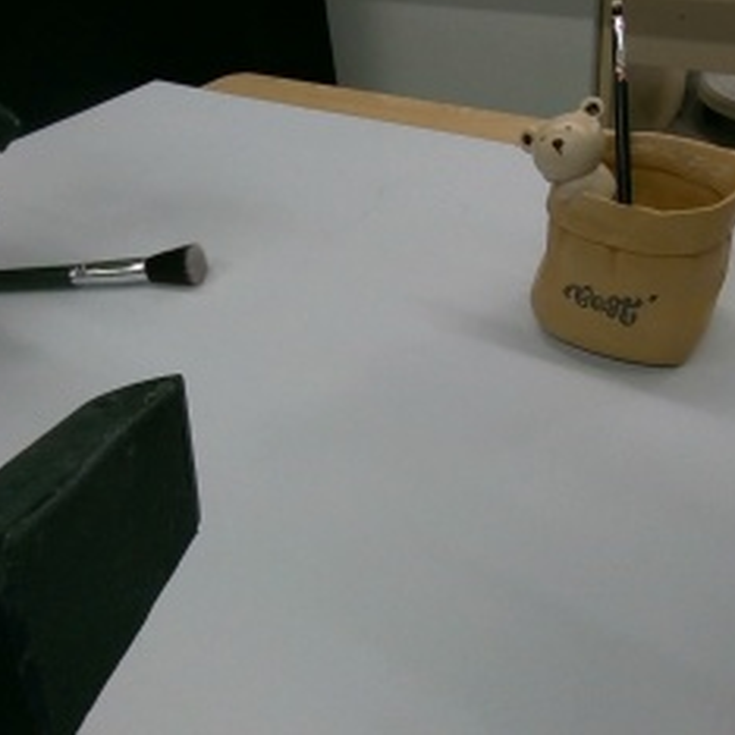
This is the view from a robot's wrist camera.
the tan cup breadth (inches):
2.8
